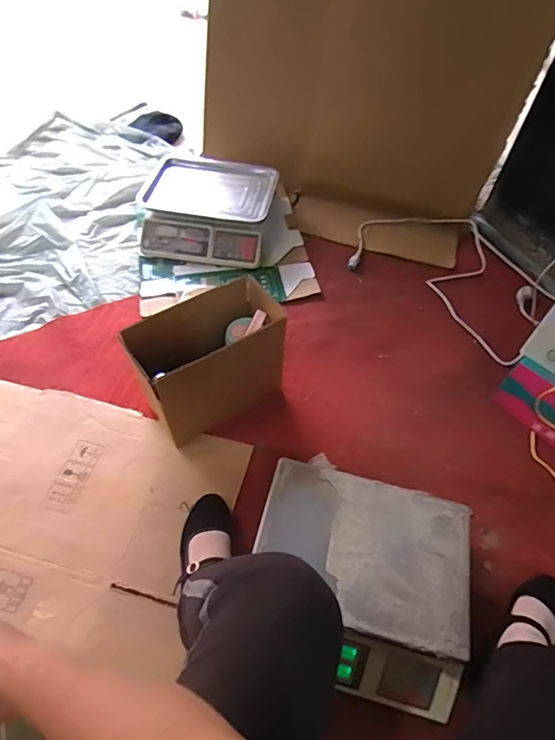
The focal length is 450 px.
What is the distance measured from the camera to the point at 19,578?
29.64 inches

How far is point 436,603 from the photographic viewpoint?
666 millimetres

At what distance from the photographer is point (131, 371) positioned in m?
1.008

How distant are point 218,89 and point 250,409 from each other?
996mm

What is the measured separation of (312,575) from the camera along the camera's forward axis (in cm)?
39.9

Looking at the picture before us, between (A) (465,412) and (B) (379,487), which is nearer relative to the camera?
(B) (379,487)

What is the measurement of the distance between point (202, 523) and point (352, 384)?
0.464 meters

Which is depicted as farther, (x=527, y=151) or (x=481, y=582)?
(x=527, y=151)

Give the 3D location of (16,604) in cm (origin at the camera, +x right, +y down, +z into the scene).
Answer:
(-43.0, 38.6, 73.3)

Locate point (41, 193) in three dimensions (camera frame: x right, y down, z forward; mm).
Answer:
(-757, -566, 1424)

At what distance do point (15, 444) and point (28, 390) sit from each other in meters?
0.119

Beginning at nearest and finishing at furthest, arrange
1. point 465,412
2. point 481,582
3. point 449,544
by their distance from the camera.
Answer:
point 449,544 < point 481,582 < point 465,412

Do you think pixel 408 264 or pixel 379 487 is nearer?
pixel 379 487

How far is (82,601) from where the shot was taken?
2.404ft

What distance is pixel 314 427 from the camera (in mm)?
927

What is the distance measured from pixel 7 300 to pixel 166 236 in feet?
1.433

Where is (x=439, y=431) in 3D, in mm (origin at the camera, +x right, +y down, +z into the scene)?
(350, 132, 962)

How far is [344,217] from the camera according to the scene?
54.25 inches

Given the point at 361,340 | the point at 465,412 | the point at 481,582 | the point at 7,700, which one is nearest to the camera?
the point at 7,700

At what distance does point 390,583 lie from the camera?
681mm

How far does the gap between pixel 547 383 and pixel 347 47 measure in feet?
3.512

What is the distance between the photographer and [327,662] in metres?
0.377

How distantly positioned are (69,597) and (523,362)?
95.7 cm
